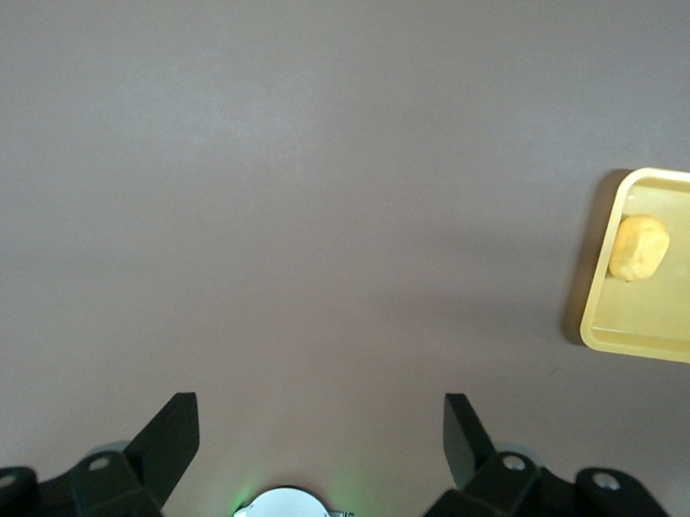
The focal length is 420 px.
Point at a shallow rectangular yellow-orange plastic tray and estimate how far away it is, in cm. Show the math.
Position in the image: (604, 334)
Opposite edges: (634, 170), (634, 355)
Apparent span = 355 - 170 = 185 px
Actual span ~ 26.5 cm
Depth = focal length * actual span / apparent span = 420 * 26.5 / 185 = 60.2 cm
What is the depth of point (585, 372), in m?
0.633
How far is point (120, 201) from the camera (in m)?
0.602
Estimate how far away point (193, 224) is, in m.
0.605
